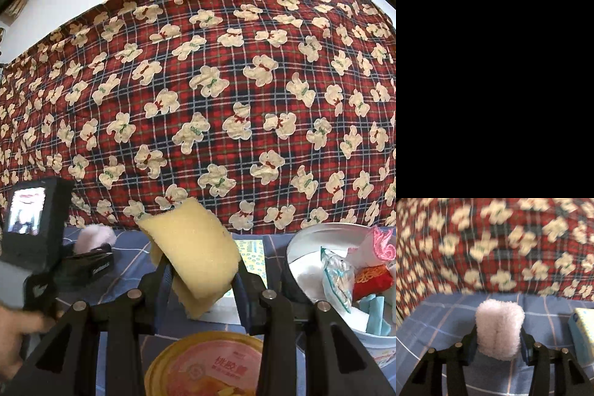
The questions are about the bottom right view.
The pale pink fluffy puff at x=499, y=329 is roughly 2.0 inches across.
Comparing how far the blue checked tablecloth at x=430, y=320 and the pale pink fluffy puff at x=499, y=329 are from the camera, the nearer is the pale pink fluffy puff.
